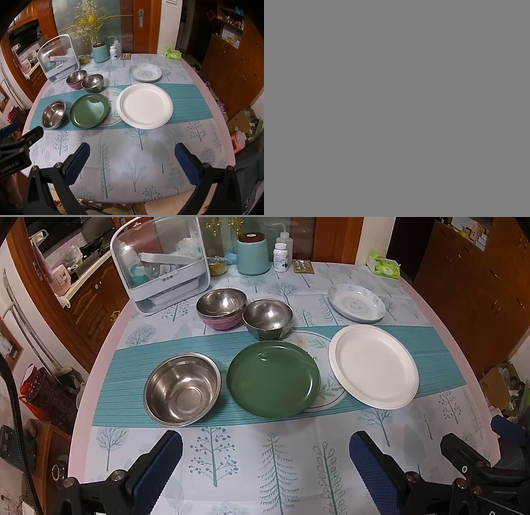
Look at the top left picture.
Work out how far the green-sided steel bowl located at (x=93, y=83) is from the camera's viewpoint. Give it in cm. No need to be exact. 44 centimeters
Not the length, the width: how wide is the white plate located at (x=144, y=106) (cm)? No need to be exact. 23 centimeters
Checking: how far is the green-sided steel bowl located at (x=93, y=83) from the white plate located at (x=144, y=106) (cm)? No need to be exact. 27 centimeters
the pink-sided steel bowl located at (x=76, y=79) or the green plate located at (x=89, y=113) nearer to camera the green plate
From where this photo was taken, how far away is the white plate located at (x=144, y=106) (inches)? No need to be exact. 16 inches
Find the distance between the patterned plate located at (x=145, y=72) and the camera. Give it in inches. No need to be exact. 21 inches
